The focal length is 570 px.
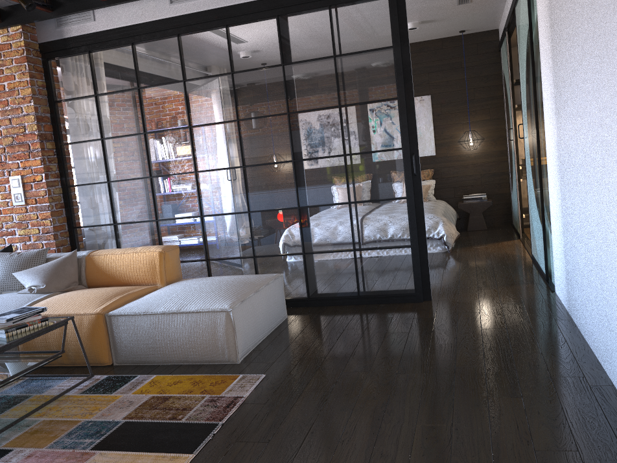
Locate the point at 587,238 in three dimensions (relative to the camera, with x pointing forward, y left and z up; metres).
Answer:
(2.96, -1.43, -0.03)

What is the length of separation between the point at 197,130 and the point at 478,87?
4.85m

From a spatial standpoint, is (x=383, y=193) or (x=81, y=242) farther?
(x=81, y=242)

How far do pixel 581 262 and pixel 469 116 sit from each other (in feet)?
17.6

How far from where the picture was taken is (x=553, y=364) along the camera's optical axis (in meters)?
2.94

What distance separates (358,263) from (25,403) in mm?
2493

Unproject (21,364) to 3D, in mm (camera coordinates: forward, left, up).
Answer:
(3267, 1630, -757)

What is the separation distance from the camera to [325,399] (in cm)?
281

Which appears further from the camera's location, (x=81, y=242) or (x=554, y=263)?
(x=81, y=242)

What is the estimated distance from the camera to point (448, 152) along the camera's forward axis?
8.32 m

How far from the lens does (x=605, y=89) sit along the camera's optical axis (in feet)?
7.68

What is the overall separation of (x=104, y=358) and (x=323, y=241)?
6.05 feet

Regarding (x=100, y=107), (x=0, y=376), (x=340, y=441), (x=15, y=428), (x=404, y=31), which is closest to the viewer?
(x=340, y=441)

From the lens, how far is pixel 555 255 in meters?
4.19

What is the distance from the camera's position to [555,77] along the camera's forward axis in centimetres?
354

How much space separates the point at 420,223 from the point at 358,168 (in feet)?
2.09

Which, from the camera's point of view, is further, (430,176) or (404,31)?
(430,176)

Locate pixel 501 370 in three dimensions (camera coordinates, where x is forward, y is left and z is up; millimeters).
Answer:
(2929, -984, -707)

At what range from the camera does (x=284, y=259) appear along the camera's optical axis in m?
4.71

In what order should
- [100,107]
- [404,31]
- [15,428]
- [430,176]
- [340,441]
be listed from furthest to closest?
[430,176], [100,107], [404,31], [15,428], [340,441]

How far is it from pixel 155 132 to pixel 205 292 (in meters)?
1.76

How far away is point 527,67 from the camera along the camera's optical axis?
4861 millimetres

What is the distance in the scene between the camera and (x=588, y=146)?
277 centimetres
